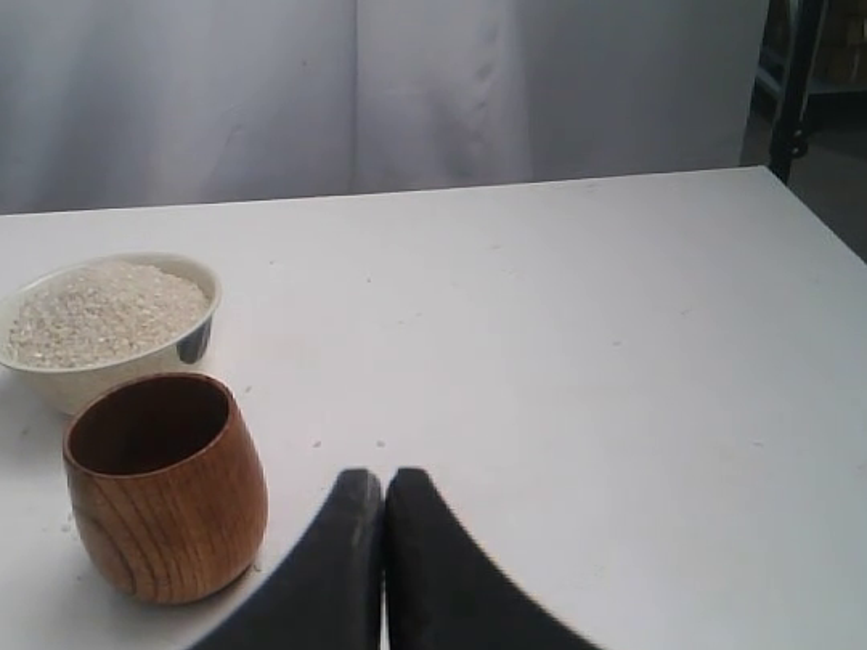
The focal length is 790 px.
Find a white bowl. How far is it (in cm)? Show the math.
Pixel: (68, 389)
Edges: (2, 364), (219, 285)
Span in pixels = √((219 - 2)² + (364 - 285)²) = 231 px
Real span ≈ 11.8 cm
Depth = focal length × real span / span in pixels = 790 × 11.8 / 231 = 40.4 cm
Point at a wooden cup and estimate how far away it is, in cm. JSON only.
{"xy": [199, 493], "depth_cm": 29.4}
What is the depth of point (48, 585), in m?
0.344
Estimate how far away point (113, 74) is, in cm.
81.8
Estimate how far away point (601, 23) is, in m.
0.756
